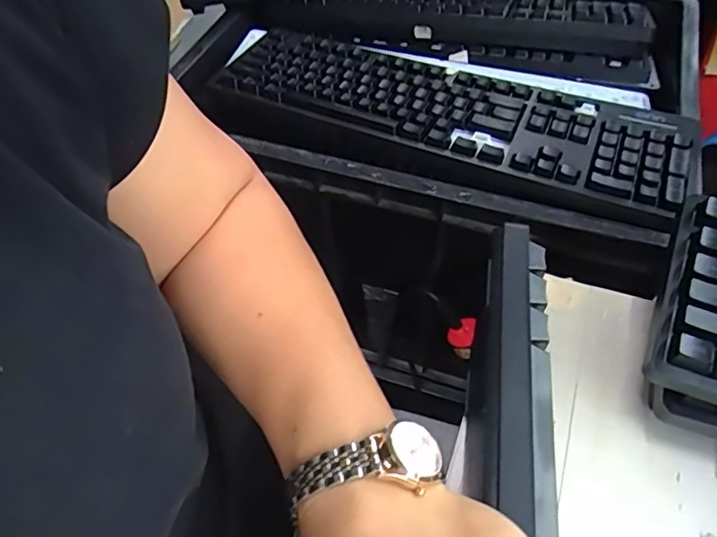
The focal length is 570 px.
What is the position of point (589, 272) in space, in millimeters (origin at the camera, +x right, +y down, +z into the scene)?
(203, 3, 498)

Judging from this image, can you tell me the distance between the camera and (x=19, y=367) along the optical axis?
15.8 centimetres

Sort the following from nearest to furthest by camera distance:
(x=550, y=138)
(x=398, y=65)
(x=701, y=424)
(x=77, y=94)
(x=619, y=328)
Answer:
(x=77, y=94) → (x=701, y=424) → (x=619, y=328) → (x=550, y=138) → (x=398, y=65)

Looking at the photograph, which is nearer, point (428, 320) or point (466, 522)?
point (466, 522)

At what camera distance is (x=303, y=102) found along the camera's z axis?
0.527m

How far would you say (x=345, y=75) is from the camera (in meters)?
0.564

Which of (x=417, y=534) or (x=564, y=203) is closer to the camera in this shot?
(x=417, y=534)

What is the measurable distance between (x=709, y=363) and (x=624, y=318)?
11.6 centimetres

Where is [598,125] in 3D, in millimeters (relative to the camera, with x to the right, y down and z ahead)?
(215, -128, 508)

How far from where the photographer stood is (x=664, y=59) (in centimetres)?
59.9

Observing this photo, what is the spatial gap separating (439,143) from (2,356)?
401 millimetres

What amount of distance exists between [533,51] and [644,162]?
20.5cm

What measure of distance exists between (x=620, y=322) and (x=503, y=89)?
0.246 meters

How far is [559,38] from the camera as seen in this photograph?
60.8cm

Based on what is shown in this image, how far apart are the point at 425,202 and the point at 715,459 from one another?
11.39 inches

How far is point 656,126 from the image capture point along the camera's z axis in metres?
0.500

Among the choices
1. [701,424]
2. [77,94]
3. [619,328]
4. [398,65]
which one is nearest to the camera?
[77,94]

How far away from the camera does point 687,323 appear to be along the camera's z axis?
1.068 ft

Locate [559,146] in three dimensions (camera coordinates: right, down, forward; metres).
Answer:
(0.175, -0.106, 0.493)

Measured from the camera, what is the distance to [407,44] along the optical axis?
68.6 cm

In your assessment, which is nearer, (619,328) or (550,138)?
(619,328)

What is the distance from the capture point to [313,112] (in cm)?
52.2

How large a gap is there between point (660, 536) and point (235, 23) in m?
0.641
